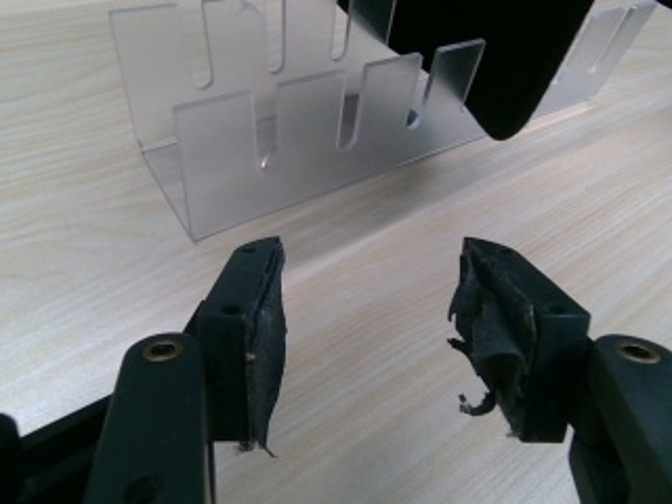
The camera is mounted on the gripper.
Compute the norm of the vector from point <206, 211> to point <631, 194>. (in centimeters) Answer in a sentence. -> Measured in 3D, the distance from point <206, 211> to point <631, 194> is 24.3 centimetres.
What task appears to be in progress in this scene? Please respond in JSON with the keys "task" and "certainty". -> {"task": "possibly placing an item into the stand or removing one from it", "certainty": "low"}
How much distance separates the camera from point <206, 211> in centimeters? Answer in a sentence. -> The distance from the camera to point <206, 211> comes out to 18.5 centimetres.
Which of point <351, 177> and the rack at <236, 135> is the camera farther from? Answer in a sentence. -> Seen from the camera, of point <351, 177> and the rack at <236, 135> the further one is point <351, 177>.
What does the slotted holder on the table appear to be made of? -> The slotted holder appears to be made of clear plastic, possibly acrylic.
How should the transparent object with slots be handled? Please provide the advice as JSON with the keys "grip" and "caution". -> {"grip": "Hold it gently by a solid section of its wall.", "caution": "Avoid bending the narrow upright sections between the slots."}
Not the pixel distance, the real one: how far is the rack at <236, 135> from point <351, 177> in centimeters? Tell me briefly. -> From the rack at <236, 135> to point <351, 177> it is 8.0 centimetres.
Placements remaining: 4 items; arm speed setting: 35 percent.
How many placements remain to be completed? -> There are 4 items remaining to be placed.
